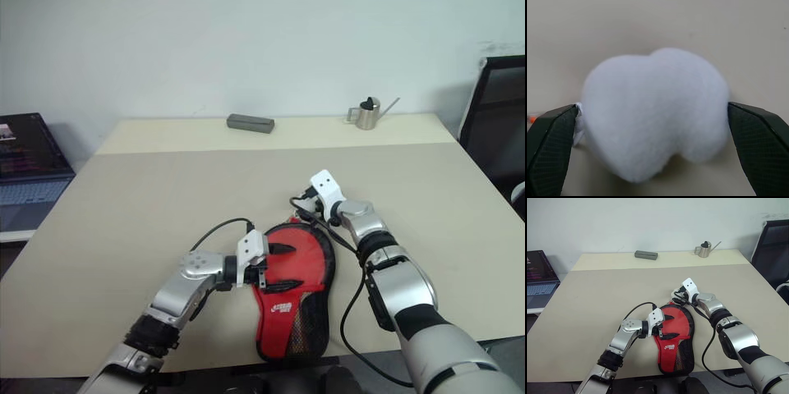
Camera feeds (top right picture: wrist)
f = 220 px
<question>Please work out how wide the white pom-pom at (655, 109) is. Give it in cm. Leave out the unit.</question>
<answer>6.0</answer>
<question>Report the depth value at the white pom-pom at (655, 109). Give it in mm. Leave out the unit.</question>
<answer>85</answer>
